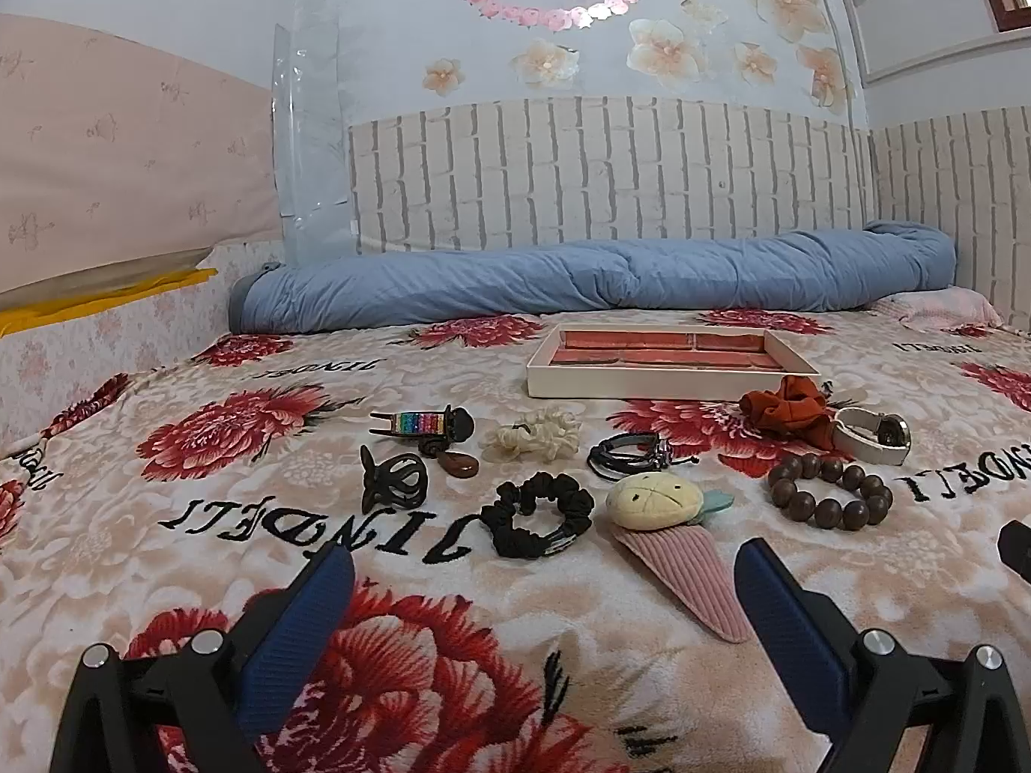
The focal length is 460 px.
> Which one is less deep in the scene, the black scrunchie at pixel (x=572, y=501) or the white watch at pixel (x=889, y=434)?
The black scrunchie
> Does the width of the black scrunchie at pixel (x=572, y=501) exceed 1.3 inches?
Yes
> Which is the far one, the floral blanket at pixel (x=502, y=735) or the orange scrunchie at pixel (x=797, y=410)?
The orange scrunchie
